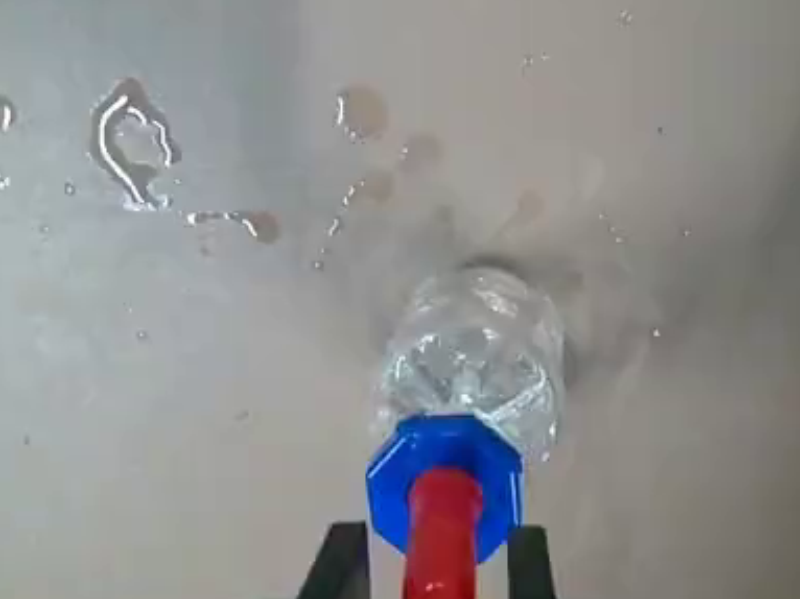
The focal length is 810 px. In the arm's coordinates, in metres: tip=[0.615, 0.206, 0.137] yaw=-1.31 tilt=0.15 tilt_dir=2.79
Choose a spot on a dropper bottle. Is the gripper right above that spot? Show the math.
Dropper bottle: at (464, 374)
Spot straight below the gripper: (440, 564)
Offset right in the image ≈ -0.003 m
Offset up in the image ≈ 0.012 m
Image right, in the arm's axes = (cos(yaw), sin(yaw)) = (cos(-1.31), sin(-1.31)) = (0.258, -0.966)
Image up, in the arm's axes = (-sin(yaw), cos(yaw)) = (0.966, 0.258)
Move = offset right × image right + offset up × image up = -0.003 × (0.258, -0.966) + 0.012 × (0.966, 0.258) = (0.011, 0.006) m
Goal = tip + move = (0.615, 0.206) + (0.011, 0.006) = (0.626, 0.212) m
Distance to move = √(0.011² + 0.006²) = 0.013 m
Lined up (within 0.02 m)? 0.013 < 0.02, so yes
